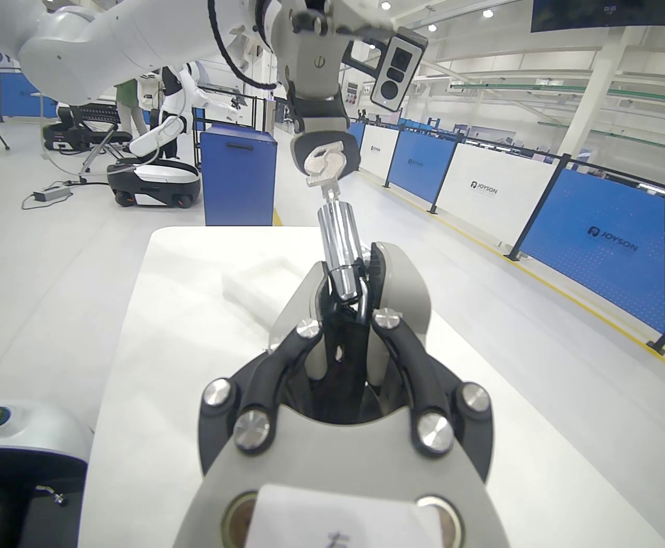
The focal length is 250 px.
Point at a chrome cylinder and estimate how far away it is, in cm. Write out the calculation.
Position in the image: (343, 250)
Endpoints: (333, 199), (352, 301)
Size in pixels = sqrt((352 - 333)**2 + (301 - 199)**2) = 104 px
True size ~ 4.9 cm
Depth = focal length * true size / size in pixels = 250 * 4.9 / 104 = 11.8 cm
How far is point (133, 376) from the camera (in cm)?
31.4
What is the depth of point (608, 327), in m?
2.04
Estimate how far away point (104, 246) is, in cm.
168.3
